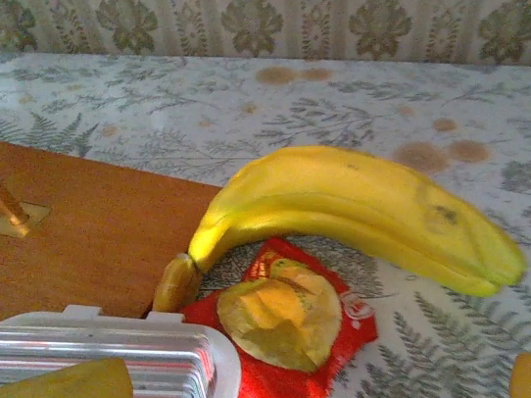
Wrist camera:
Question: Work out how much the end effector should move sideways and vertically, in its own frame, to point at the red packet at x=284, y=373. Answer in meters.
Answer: It's 0.01 m to the left and 0.04 m down.

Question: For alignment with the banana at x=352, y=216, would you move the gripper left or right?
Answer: right

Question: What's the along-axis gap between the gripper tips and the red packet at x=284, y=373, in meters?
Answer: Roughly 0.04 m.

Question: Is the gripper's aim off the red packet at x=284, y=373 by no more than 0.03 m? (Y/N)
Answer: N

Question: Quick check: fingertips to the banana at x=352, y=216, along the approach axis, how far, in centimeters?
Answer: That'd be 10 cm.

